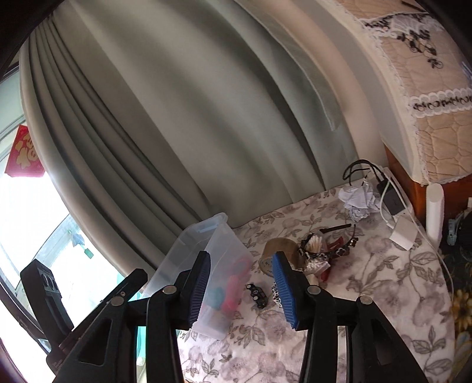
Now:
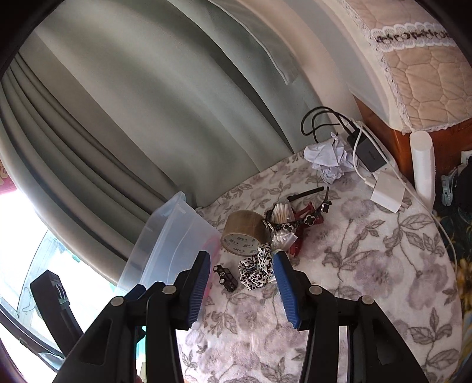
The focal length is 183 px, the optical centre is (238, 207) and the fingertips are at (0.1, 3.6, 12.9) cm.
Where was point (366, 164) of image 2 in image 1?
[389, 208]
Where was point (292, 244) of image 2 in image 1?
[323, 271]
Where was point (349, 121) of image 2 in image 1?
[380, 171]
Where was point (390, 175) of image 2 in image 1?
[407, 219]
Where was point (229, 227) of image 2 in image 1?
[268, 251]
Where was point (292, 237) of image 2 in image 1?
[325, 265]
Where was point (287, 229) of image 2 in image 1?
[321, 258]
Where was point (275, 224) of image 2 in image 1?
[311, 253]
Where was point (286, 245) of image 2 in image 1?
[318, 271]
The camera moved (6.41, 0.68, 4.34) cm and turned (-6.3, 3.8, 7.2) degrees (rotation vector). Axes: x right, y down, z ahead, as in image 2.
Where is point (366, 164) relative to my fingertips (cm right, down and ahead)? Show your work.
Same point in image 1: (389, 208)
Lens distortion: too large to triangulate
Depth by eye ≈ 23.3 cm
Right of the camera ≈ 20.4 cm
Down from the camera ≈ -6.9 cm
From the fingertips = (right, down, depth) − fingertips = (20.4, -6.9, 23.3) − (0.1, 3.6, 12.9) = (20.3, -10.5, 10.4) cm
If I closed now, would that point be between the fingertips? no
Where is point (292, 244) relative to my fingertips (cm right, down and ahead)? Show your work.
Same point in image 1: (323, 271)
Lens distortion: too large to triangulate
Depth by eye ≈ 27.5 cm
Right of the camera ≈ 8.5 cm
Down from the camera ≈ 5.9 cm
From the fingertips = (right, down, depth) − fingertips = (8.5, 5.9, 27.5) − (0.1, 3.6, 12.9) = (8.4, 2.3, 14.6) cm
If I closed now, would that point be between the fingertips? no
